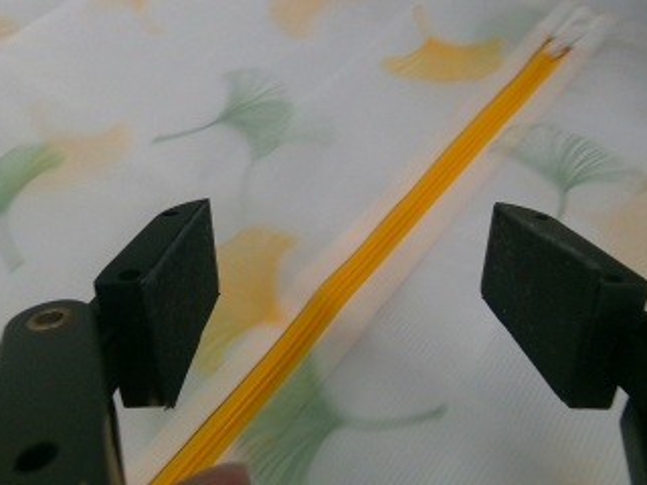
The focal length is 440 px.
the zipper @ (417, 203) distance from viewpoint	0.172 meters
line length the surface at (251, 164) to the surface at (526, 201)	0.112 meters
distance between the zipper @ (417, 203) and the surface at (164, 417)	0.117 meters
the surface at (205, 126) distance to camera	0.203 meters
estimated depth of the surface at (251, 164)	0.188 meters
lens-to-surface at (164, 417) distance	0.138 meters
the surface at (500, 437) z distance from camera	0.129 meters
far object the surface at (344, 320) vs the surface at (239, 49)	the surface at (239, 49)
